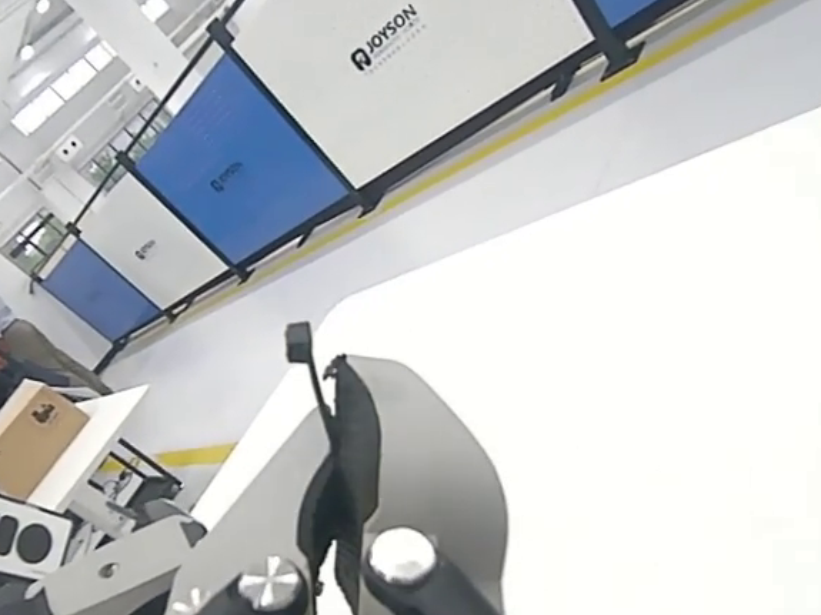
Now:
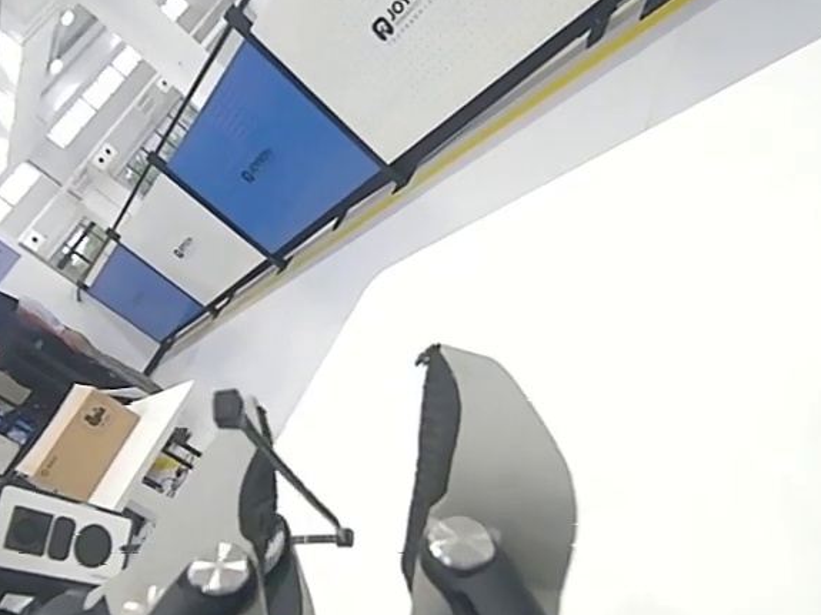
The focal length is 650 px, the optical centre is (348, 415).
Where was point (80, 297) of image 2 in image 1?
[33, 289]
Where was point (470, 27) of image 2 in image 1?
[443, 67]
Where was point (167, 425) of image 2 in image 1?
[118, 428]
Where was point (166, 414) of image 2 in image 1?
[117, 417]
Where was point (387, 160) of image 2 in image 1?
[356, 185]
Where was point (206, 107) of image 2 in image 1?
[181, 113]
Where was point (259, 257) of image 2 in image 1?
[221, 266]
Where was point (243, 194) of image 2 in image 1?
[210, 203]
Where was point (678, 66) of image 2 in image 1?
[632, 128]
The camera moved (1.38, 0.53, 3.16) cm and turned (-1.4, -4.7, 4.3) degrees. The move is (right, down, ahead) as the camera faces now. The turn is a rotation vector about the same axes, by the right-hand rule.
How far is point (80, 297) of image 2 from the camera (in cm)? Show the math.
In image 1: (33, 289)
Lens distortion: small
With the camera's turn undone = (33, 289) rotated by (1.4, 4.7, -4.3) degrees = (86, 299)
Parallax in x = 86 − 80 = 6 px, too small to triangulate
Depth by eye ≈ 493.0 cm
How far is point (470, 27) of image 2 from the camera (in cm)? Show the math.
In image 1: (443, 67)
Lens distortion: small
With the camera's turn undone = (443, 67) rotated by (1.4, 4.7, -4.3) degrees = (472, 33)
Parallax in y = 33 − 27 = 6 px, too small to triangulate
Depth by eye ≈ 238.2 cm
